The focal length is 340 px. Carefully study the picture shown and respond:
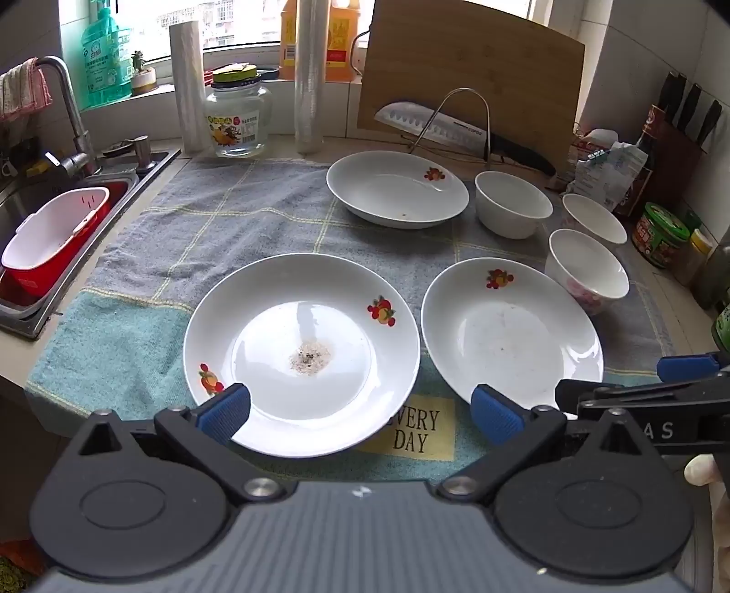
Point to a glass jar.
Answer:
[235, 119]

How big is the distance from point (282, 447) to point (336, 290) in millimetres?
149

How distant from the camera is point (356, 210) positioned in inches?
14.35

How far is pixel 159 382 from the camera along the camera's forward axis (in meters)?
0.239

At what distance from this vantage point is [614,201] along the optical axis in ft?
1.482

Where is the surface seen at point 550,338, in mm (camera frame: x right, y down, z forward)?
(186, 32, 296)

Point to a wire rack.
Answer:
(488, 127)

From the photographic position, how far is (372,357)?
269mm

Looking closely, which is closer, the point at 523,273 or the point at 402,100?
the point at 523,273

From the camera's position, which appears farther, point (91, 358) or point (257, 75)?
point (257, 75)

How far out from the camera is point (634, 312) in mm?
339

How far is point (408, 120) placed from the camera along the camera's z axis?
0.449m

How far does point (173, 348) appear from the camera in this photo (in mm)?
262

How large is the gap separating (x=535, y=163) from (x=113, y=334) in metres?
0.602

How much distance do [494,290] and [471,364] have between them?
92 mm

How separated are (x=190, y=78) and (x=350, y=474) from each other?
59.9cm

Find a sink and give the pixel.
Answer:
(25,210)

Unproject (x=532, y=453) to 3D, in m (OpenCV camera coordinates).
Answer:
(0.041, 0.035, 0.068)

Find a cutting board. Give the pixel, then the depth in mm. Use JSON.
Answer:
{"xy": [470, 68], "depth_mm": 398}

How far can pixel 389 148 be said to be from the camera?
549 millimetres

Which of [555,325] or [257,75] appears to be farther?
[257,75]
